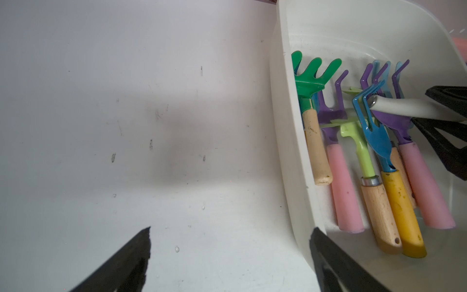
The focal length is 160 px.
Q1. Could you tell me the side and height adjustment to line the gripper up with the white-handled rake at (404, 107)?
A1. right 22.2 cm / up 3.1 cm

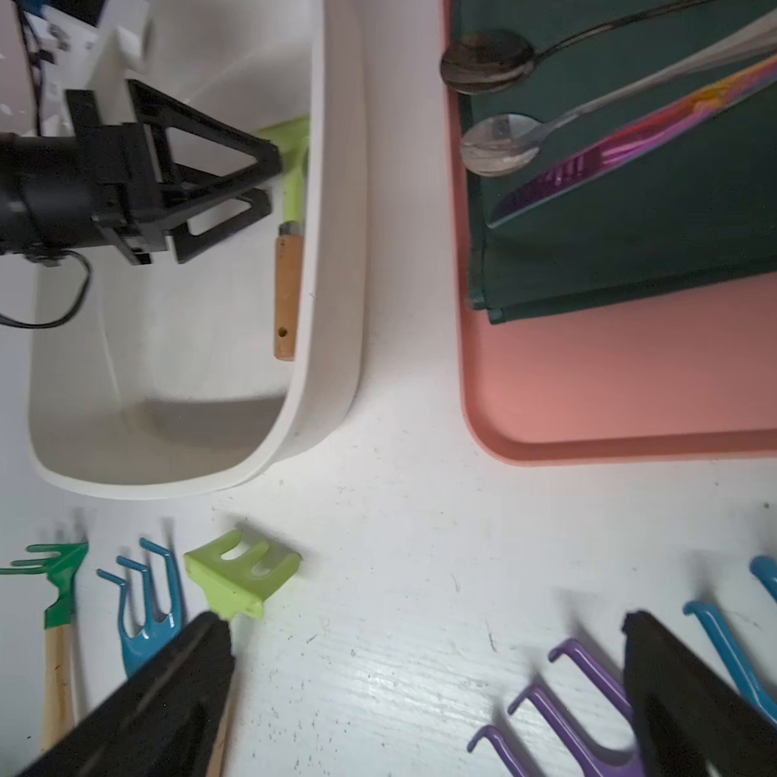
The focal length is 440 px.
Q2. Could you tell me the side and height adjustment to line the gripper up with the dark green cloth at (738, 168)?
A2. right 14.3 cm / up 8.1 cm

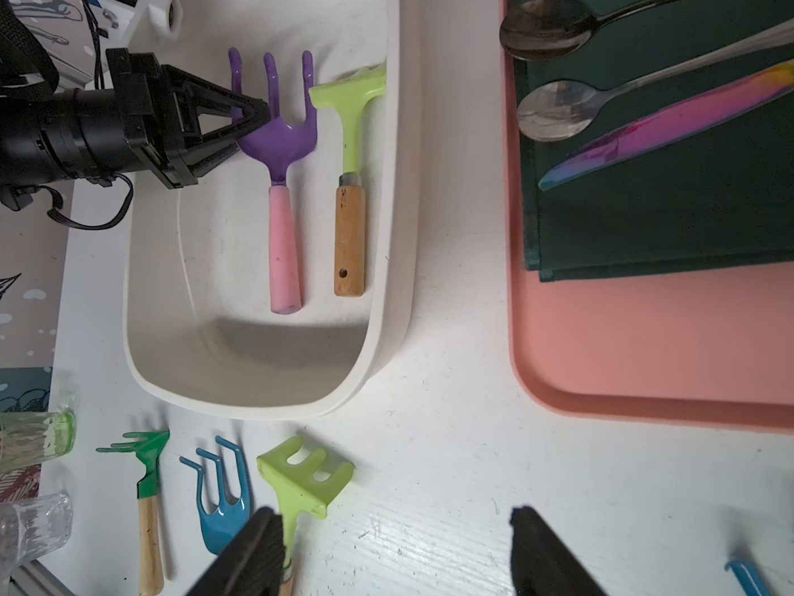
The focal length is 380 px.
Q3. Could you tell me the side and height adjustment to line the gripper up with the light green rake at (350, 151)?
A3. left 3.4 cm / up 5.8 cm

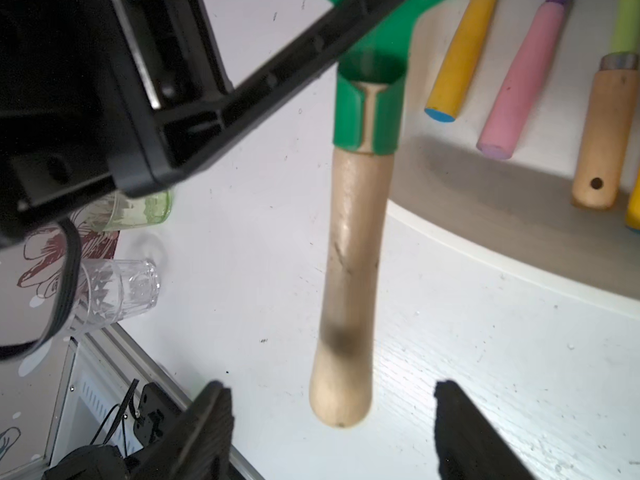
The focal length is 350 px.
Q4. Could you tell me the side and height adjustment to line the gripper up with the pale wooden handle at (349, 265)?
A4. right 0.6 cm / up 2.5 cm

